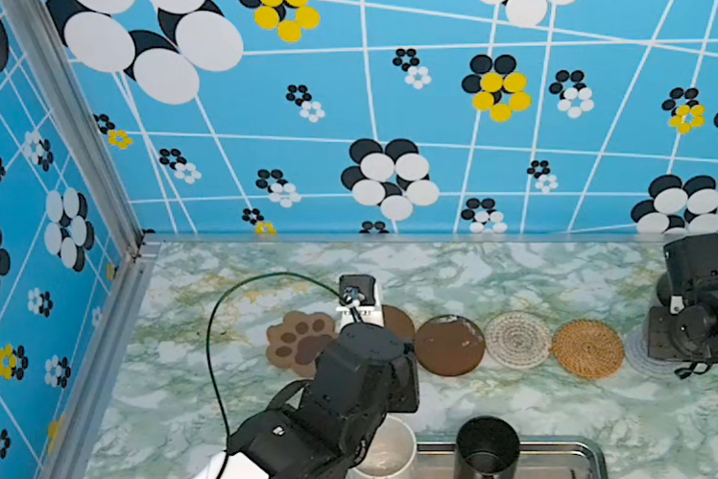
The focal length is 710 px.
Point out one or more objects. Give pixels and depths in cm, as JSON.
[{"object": "white ceramic mug", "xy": [390, 465], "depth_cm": 94.9}, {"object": "black metal mug", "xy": [488, 448], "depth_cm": 91.8}, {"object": "tan rattan round coaster", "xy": [586, 348], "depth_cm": 108.0}, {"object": "multicolour woven round coaster", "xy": [515, 341], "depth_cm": 108.5}, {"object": "rusty brown round coaster", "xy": [449, 344], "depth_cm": 108.9}]
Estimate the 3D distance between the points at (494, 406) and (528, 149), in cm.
42.3
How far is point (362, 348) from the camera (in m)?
0.58
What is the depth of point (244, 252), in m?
1.21
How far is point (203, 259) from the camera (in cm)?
120.5
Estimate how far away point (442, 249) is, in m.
1.22
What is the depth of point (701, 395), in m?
1.03
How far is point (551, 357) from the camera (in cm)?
106.9
